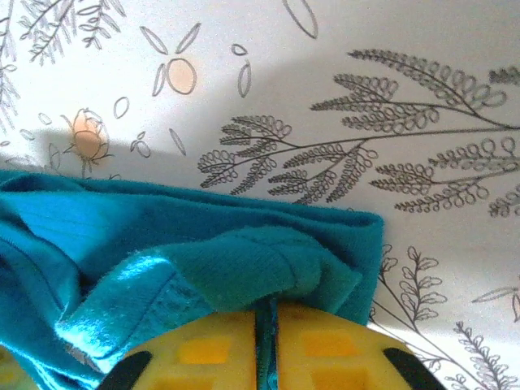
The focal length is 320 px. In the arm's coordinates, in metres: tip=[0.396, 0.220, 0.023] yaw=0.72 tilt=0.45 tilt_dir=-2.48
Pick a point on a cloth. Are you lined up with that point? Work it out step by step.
Cloth: at (197, 266)
Spot straight below the gripper: (266, 315)
Offset right in the image: about -0.011 m
Offset up in the image: about 0.024 m
Image right, in the arm's axes = (cos(yaw), sin(yaw)) = (cos(0.72), sin(0.72)) = (0.752, 0.659)
Image up, in the arm's axes = (-sin(yaw), cos(yaw)) = (-0.659, 0.752)
Move = offset right * image right + offset up * image up = -0.011 * (0.752, 0.659) + 0.024 * (-0.659, 0.752) = (-0.024, 0.011) m
New position = tip + move = (0.396, 0.220) + (-0.024, 0.011) = (0.372, 0.231) m
Length of the move = sqrt((-0.024)^2 + 0.011^2) = 0.026 m
Lined up (within 0.02 m)? 0.026 >= 0.02, so no
